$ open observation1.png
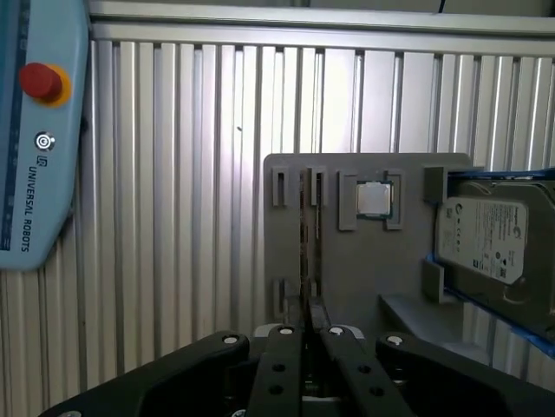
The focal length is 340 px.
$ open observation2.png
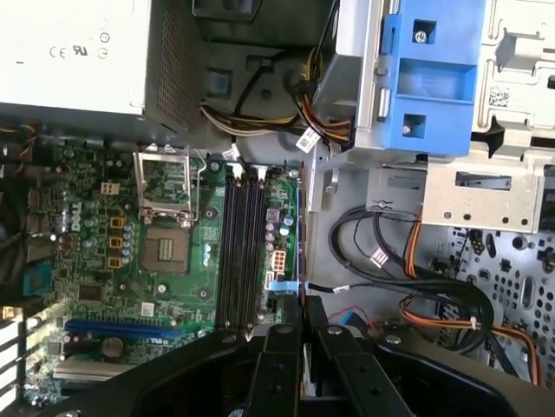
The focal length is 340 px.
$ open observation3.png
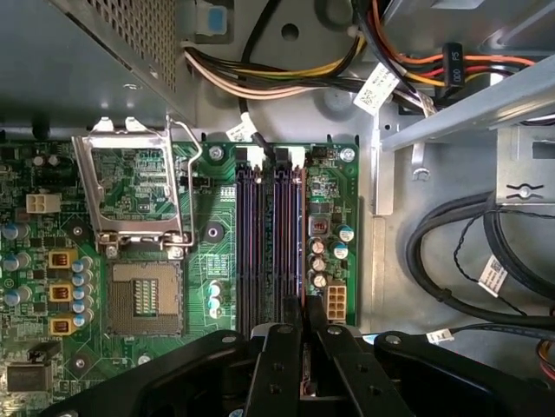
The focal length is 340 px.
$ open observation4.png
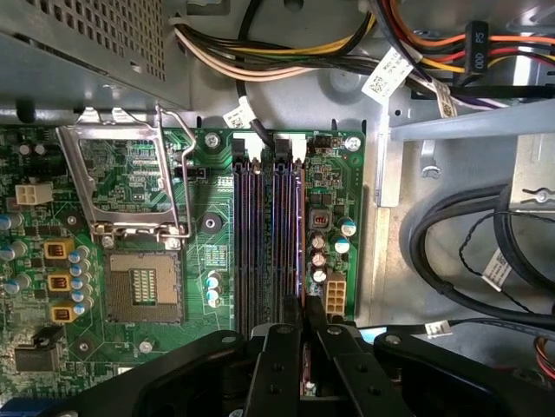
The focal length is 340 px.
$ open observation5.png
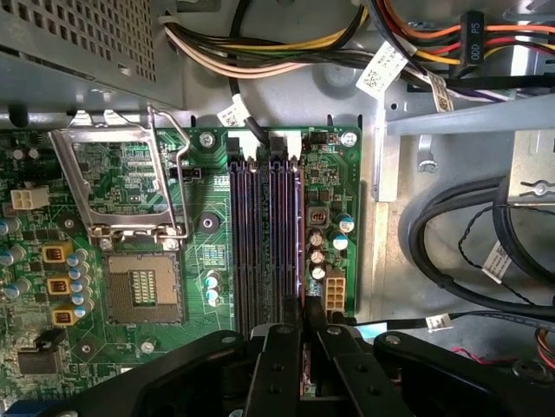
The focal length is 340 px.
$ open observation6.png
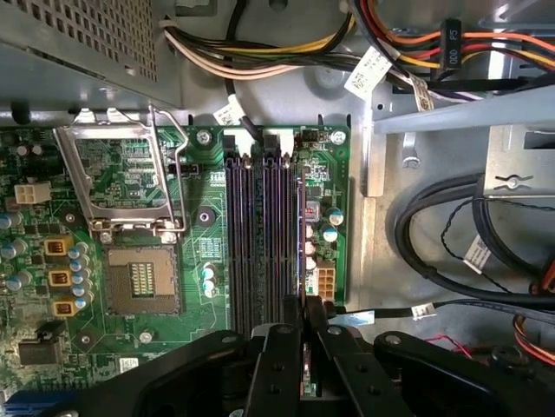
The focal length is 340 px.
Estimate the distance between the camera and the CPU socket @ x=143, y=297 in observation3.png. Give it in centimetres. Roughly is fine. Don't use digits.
nineteen centimetres

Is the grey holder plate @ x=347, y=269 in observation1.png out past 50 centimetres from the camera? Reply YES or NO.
NO

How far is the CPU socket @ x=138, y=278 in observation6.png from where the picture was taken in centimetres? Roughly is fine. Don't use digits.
twenty centimetres

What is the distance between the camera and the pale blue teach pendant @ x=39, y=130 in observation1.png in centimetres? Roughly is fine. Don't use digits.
thirty centimetres

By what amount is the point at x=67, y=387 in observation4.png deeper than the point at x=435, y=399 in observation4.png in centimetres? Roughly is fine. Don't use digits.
eleven centimetres

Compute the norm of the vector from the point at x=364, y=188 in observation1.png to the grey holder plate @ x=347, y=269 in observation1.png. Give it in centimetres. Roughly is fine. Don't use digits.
eight centimetres

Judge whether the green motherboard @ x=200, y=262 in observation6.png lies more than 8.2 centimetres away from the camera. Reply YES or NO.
YES

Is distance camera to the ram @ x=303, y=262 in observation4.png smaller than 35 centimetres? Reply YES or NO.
YES

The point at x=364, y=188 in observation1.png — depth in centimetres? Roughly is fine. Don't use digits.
thirty-three centimetres

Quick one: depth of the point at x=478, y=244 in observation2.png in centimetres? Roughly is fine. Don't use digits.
twenty-nine centimetres

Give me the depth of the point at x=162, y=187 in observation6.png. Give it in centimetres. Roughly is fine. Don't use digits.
eighteen centimetres

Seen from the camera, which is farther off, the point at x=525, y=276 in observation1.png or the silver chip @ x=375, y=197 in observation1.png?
the silver chip @ x=375, y=197 in observation1.png

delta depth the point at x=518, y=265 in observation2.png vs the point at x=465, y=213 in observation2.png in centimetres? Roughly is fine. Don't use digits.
seven centimetres

